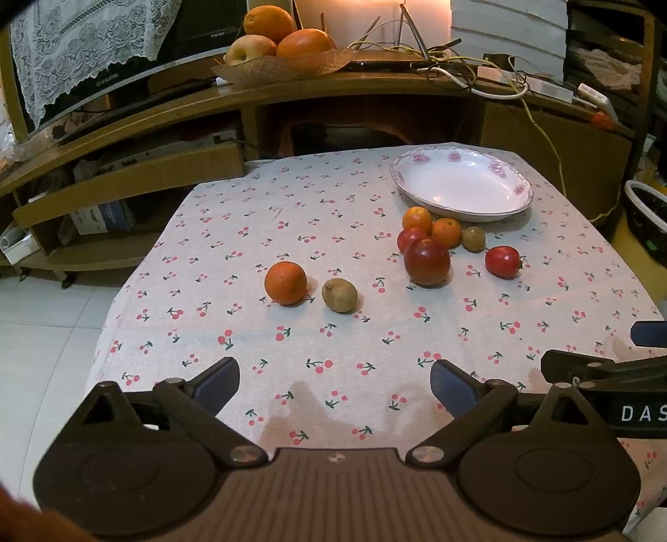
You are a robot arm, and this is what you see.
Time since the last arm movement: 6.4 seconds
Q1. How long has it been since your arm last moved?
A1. 6.4 seconds

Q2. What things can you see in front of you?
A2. I can see a white plate with a floral rim, several orange, red and brownish-green round fruits, a bowl of larger fruit, some cables and wooden shelving.

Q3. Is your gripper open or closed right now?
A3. My gripper is open, with its two fingers spread wide apart.

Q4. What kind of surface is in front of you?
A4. It is a table covered with a white cloth that has a small red cherry print.

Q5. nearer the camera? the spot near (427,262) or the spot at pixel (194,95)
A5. spot near (427,262)

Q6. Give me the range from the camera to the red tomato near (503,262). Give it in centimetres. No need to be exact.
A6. 25

